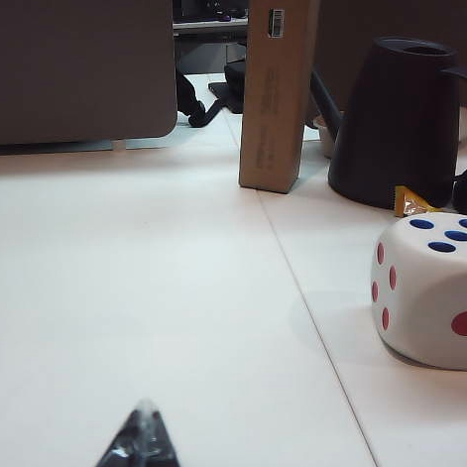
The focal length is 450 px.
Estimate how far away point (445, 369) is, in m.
0.31
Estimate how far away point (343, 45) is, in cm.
70.6
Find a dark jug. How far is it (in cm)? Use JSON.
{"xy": [399, 119], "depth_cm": 50.8}
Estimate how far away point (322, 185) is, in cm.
61.5
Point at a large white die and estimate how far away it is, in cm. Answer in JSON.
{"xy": [439, 288], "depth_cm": 28.0}
